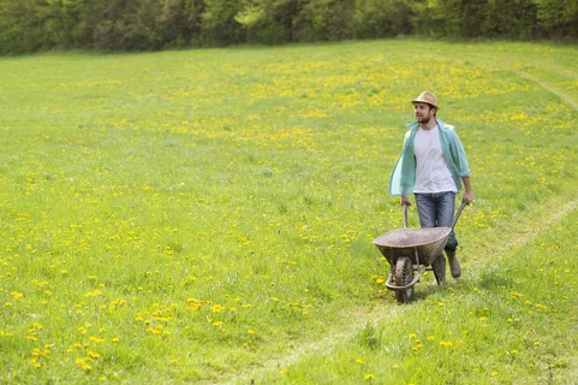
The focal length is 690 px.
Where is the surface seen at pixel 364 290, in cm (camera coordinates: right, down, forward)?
(113, 146, 1031)

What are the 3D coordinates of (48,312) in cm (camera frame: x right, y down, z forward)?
(-275, 137, 781)

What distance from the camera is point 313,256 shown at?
11.5 m

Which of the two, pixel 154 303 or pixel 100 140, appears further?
pixel 100 140

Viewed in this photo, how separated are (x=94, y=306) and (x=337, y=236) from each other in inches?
224

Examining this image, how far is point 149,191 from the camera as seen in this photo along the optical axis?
1603cm

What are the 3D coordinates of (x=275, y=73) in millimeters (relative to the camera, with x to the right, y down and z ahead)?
(-864, -7726, 44984)

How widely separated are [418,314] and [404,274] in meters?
0.95

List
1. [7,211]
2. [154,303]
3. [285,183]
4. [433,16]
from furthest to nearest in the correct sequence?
1. [433,16]
2. [285,183]
3. [7,211]
4. [154,303]

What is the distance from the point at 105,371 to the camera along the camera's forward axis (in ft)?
21.6

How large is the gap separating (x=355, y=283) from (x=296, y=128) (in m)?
18.9

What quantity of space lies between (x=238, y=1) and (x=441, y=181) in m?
66.5

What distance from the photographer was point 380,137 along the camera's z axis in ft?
87.3

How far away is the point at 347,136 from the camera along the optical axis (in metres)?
27.0

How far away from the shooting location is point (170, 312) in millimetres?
8342

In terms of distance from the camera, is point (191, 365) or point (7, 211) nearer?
point (191, 365)

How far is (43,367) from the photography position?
6424 mm

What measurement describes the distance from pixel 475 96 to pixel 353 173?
1722 cm

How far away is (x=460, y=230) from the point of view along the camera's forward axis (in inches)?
552

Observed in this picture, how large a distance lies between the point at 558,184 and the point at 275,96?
21016 millimetres

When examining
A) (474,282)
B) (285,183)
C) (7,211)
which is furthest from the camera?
(285,183)

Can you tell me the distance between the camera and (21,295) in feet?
26.8

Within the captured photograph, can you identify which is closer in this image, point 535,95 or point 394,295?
point 394,295
